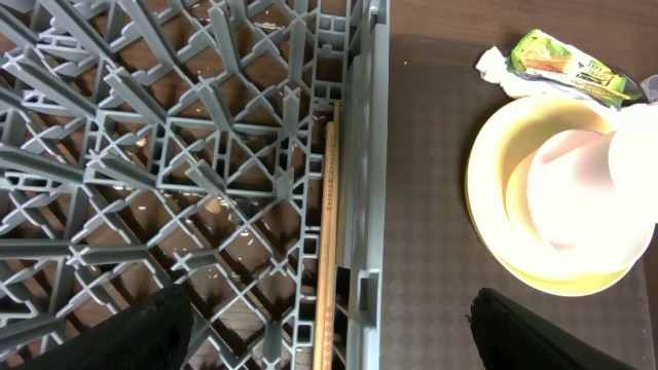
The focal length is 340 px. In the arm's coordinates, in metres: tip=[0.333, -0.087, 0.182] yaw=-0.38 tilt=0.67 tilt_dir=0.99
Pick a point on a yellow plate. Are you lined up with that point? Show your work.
Yellow plate: pixel (538, 116)
Where the gripper would land if it went straight down: (293, 271)
Error right in the picture ~ 0.232 m
Error up in the picture ~ 0.148 m
Picture right, in the arm's axes = (cos(yaw), sin(yaw)) = (cos(-0.38), sin(-0.38)) = (0.929, -0.371)
Picture up, in the arm's axes = (-sin(yaw), cos(yaw)) = (0.371, 0.929)
Move = error right * picture right + error up * picture up = 0.232 * (0.929, -0.371) + 0.148 * (0.371, 0.929) = (0.270, 0.051) m
Target = tip + move = (0.333, -0.087) + (0.270, 0.051) = (0.603, -0.036) m
Distance to move = sqrt(0.270**2 + 0.051**2) = 0.275 m
Lined up (within 0.02 m)? 0.275 >= 0.02, so no
